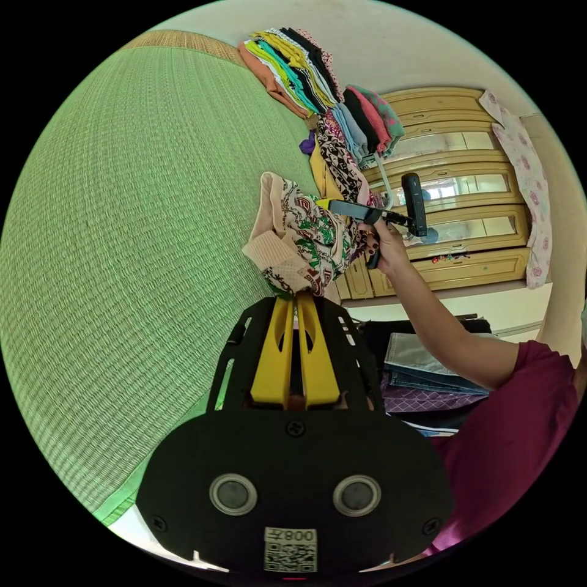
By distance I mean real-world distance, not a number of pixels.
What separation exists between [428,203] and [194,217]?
2011mm

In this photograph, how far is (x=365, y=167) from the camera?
1318mm

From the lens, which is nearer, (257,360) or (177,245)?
(257,360)

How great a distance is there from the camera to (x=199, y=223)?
192 millimetres

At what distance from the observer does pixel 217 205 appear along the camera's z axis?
21.5cm

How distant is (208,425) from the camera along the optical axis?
0.045 metres

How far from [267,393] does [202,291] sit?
0.170 m

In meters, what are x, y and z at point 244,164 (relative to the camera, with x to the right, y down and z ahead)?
(-0.100, -0.259, 0.260)

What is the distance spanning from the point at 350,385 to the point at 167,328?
0.593 ft

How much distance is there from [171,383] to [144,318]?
0.073 m

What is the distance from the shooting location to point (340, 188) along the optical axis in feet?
1.824

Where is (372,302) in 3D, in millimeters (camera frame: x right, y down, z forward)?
(1003, 38, 2124)

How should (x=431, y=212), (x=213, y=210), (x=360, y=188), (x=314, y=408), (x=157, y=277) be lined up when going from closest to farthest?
(x=314, y=408) → (x=157, y=277) → (x=213, y=210) → (x=360, y=188) → (x=431, y=212)

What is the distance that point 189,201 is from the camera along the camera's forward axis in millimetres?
178

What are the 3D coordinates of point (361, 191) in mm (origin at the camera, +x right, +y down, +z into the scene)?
(267, -441, 590)

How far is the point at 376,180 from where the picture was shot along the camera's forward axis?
1354 millimetres

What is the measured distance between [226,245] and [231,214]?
2.20 inches

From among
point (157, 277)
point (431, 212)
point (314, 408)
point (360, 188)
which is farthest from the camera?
point (431, 212)

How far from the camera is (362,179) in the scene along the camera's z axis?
57.0 cm

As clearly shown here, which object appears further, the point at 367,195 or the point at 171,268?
the point at 367,195

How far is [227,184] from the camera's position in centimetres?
22.9

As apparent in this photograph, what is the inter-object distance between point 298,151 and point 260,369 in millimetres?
661

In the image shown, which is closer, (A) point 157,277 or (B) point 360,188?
(A) point 157,277
